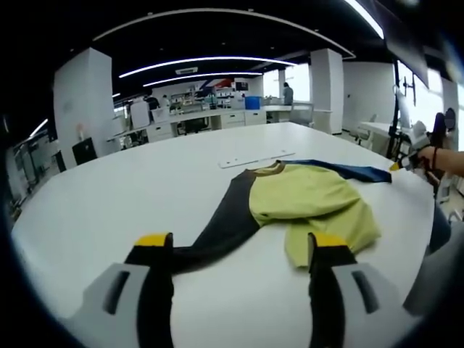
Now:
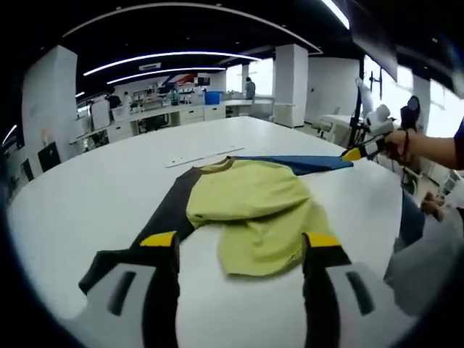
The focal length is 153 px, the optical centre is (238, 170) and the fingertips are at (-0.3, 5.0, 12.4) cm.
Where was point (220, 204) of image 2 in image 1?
[282, 204]
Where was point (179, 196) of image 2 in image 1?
[238, 196]
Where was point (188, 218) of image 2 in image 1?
[253, 217]
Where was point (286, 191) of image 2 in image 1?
[338, 193]
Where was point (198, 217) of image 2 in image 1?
[263, 215]
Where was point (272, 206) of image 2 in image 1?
[331, 206]
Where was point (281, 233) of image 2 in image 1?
[339, 230]
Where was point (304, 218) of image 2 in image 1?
[358, 216]
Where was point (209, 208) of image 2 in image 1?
[272, 207]
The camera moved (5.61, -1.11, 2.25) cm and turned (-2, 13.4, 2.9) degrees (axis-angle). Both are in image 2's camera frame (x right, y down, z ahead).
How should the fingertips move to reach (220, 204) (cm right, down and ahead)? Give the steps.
In image 1: (282, 204)
Lens distortion: too large to triangulate
Depth ≈ 28.2 cm
Right of the camera = (x - centre x) · depth / focal length = (220 - 238) · 28.2 / 153 = -3.3 cm
Down from the camera = (y - centre y) · depth / focal length = (204 - 170) · 28.2 / 153 = 6.3 cm
From the fingertips = (right, down, depth) - fingertips = (-3.3, 6.3, 28.2) - (-0.3, 5.0, 12.4) = (-3.0, 1.3, 15.8) cm
Between the fingers? no
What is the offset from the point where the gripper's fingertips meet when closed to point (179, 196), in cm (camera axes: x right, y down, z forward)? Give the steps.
In image 1: (238, 196)
Lens distortion: too large to triangulate
Depth ≈ 31.3 cm
Right of the camera ≈ -12.8 cm
Down from the camera ≈ 5.6 cm
From the fingertips = (right, down, depth) - fingertips = (-12.8, 5.6, 31.3) - (-0.3, 5.0, 12.4) = (-12.5, 0.6, 18.9) cm
Between the fingers? no
